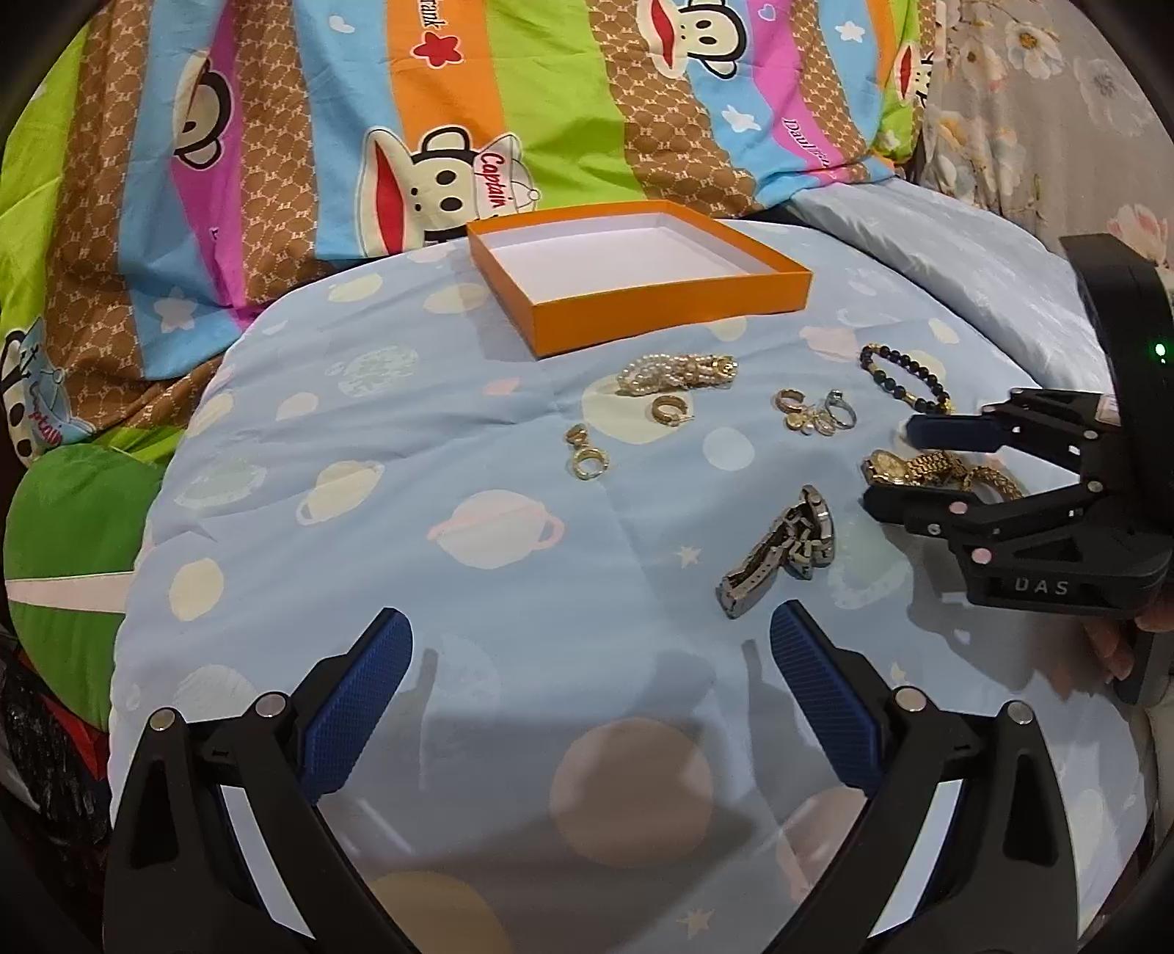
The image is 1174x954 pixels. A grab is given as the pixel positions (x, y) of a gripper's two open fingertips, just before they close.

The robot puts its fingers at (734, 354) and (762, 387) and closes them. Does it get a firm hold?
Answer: No

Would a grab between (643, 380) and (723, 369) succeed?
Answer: No

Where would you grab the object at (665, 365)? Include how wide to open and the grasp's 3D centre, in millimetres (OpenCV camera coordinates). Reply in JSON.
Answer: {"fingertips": [[670, 351], [701, 401]], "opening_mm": 45, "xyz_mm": [50, -52, 223]}

